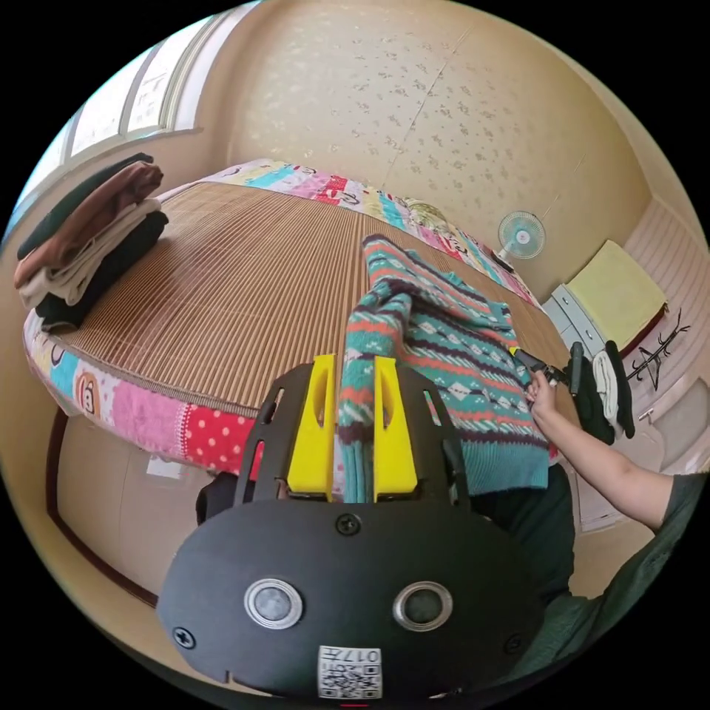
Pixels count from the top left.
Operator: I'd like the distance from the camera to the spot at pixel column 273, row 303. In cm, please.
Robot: I'd estimate 35.6 centimeters.
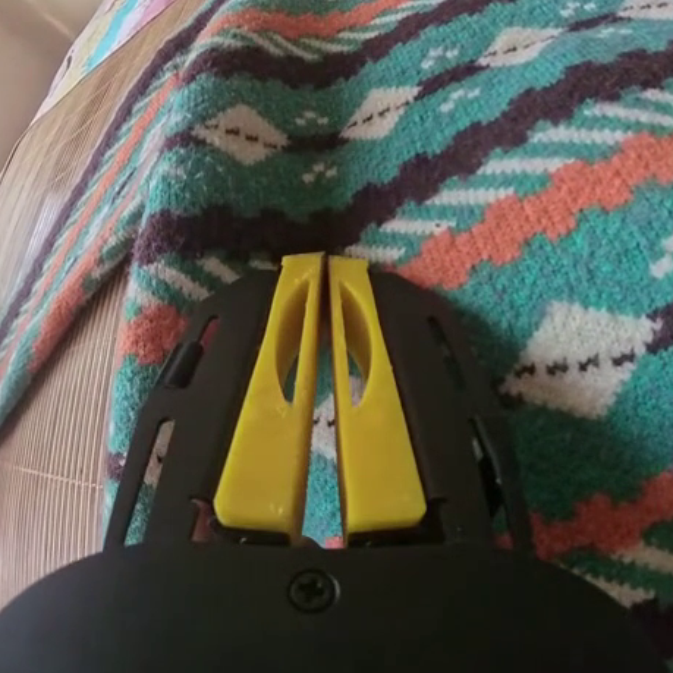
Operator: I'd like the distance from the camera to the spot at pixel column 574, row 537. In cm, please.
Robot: I'd estimate 10.6 centimeters.
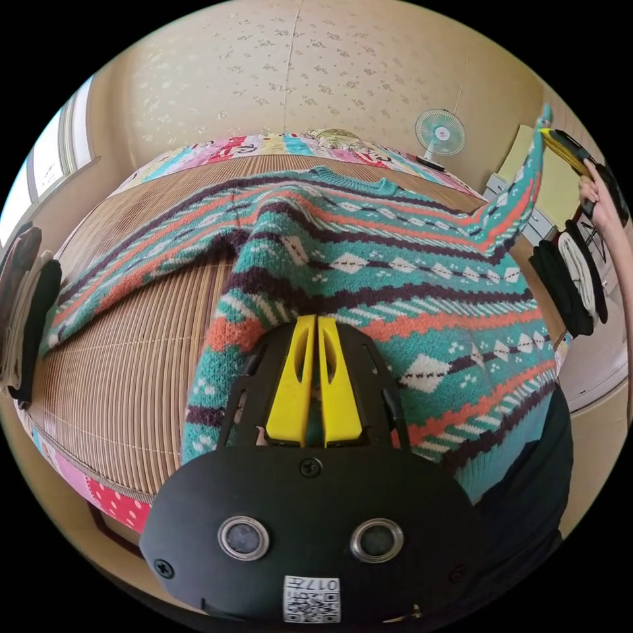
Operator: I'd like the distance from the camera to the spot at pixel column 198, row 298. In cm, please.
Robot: I'd estimate 18.9 centimeters.
